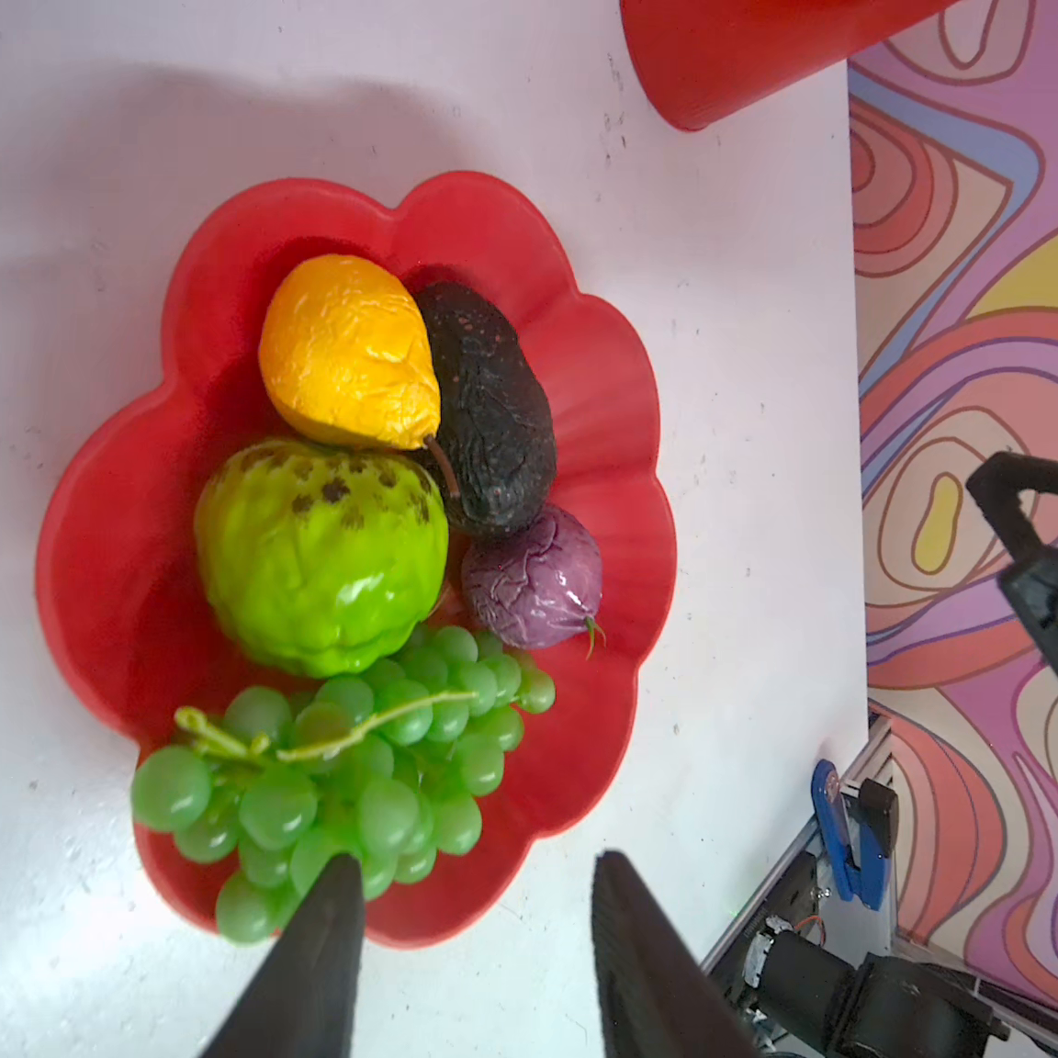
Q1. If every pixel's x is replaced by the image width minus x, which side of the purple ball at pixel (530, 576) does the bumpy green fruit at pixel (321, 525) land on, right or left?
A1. right

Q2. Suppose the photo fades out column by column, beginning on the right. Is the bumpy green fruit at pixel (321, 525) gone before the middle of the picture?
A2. no

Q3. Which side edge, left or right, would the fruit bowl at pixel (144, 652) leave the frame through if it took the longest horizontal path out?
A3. right

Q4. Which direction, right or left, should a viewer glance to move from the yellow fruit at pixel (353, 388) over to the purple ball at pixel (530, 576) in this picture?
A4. right

